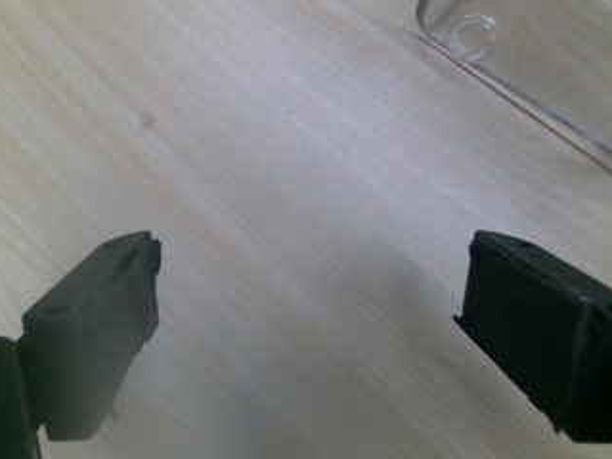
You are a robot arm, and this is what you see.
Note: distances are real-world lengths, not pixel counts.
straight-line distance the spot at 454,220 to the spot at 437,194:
0.4 inches
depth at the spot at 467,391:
5.3 inches
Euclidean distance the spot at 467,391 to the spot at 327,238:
2.6 inches
